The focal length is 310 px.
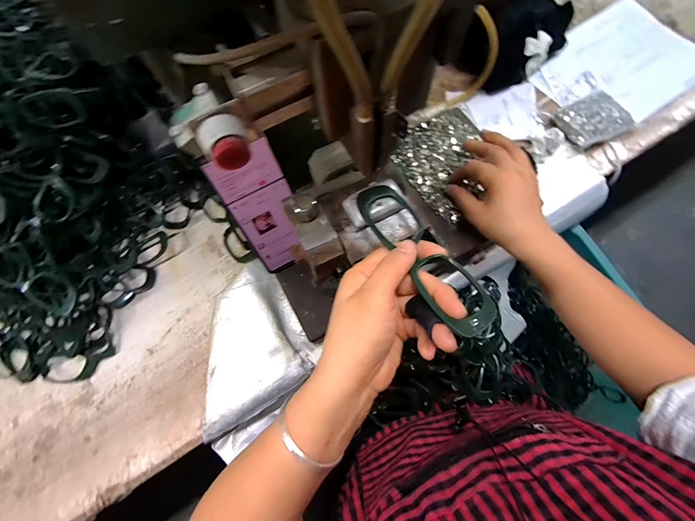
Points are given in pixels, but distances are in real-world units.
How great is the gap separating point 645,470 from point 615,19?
1443 mm

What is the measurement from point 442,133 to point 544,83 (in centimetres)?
41.3

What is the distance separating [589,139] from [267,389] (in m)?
0.716

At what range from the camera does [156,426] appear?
0.416 m

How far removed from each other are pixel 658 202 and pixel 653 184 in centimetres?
7.3

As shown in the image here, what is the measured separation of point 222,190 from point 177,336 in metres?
0.250

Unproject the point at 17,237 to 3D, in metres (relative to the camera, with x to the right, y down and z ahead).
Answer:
(-0.450, -0.031, 0.416)

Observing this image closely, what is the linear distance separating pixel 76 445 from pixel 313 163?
496 mm

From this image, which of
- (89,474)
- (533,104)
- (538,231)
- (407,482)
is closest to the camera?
(407,482)

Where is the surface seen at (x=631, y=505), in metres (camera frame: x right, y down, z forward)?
(0.180, 0.155, 0.194)

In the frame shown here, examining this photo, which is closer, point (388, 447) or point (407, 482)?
point (407, 482)

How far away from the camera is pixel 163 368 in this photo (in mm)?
441

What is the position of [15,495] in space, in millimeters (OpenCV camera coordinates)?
(-435, 307, 399)

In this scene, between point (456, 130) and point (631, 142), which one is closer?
point (456, 130)

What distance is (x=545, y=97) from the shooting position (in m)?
0.660

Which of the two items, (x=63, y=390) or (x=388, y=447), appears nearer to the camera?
(x=388, y=447)

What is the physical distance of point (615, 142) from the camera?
616 mm

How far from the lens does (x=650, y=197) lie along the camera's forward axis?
2.374 ft

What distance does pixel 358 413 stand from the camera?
224mm

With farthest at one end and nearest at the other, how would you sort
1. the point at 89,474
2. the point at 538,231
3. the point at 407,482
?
the point at 89,474
the point at 538,231
the point at 407,482

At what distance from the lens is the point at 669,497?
20.0 cm

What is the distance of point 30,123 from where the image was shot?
36.4 cm

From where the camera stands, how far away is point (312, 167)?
0.321 metres
